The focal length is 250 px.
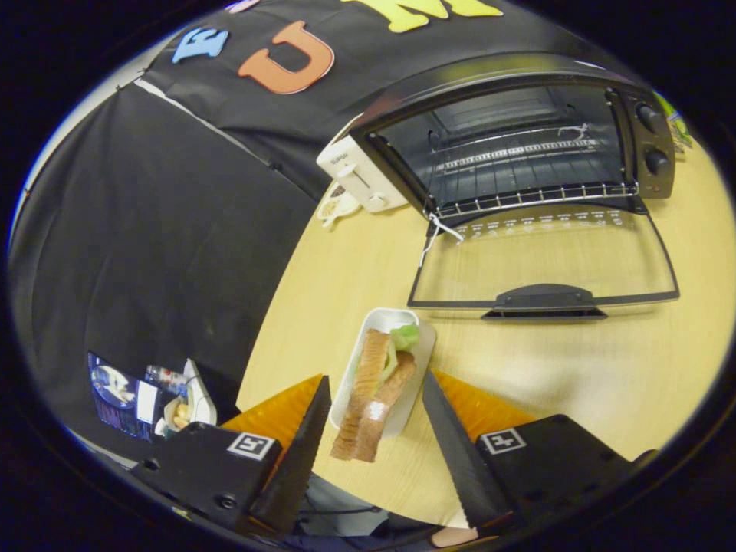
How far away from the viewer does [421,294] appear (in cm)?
28.6

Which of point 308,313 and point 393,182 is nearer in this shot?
point 393,182

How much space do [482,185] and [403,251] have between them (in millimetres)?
153

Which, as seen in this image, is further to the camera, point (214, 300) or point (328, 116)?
point (214, 300)

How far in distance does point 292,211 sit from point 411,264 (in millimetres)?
707

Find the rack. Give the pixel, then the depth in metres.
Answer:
[532, 198], 0.231 metres

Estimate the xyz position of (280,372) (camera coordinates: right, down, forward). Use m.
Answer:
(-0.155, 0.194, 0.384)

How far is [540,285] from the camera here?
0.197m

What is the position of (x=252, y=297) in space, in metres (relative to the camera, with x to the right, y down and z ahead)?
(-0.423, 0.086, 0.831)

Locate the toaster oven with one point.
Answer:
[517, 134]

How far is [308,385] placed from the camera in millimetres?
122

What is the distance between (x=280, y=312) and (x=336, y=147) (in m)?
0.373

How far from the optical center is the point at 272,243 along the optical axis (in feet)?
2.799

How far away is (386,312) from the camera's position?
0.254m

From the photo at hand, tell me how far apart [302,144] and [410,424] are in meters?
0.845

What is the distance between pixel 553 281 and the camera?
18.8 centimetres

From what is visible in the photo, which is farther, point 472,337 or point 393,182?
point 393,182

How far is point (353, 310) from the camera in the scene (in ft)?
1.144

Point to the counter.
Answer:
(600, 376)

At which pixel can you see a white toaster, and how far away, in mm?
[359, 172], 325 mm

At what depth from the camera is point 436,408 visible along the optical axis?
0.105 meters
